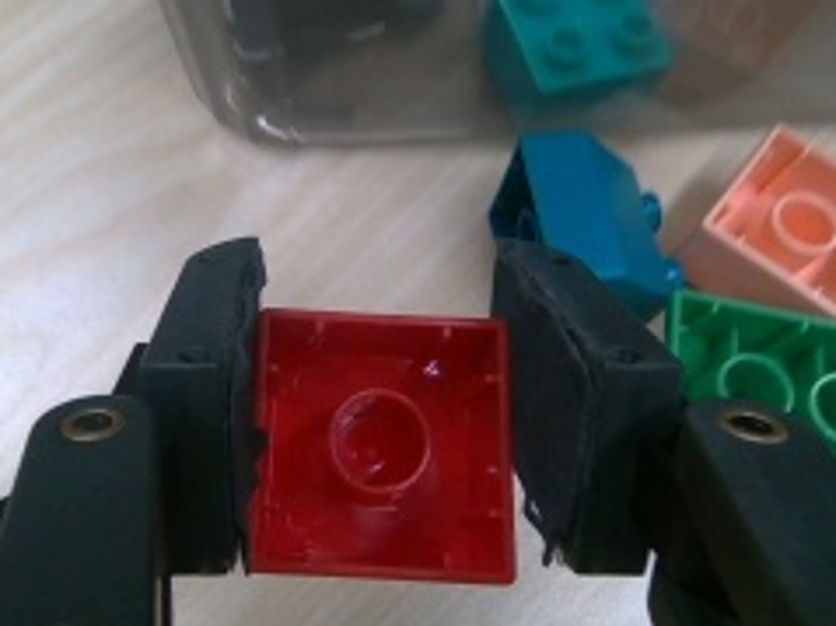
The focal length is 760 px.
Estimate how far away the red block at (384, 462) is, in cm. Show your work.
Physical span ≈ 3.1 cm
Edges: (379, 575), (391, 317)
Span in pixels = √((391 − 379)² + (575 − 317)²) = 258 px
Distance = focal length × physical span / span in pixels = 760 × 3.1 / 258 = 9.1 cm
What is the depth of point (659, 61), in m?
0.149
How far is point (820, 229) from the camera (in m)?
0.152
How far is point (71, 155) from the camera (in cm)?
18.4
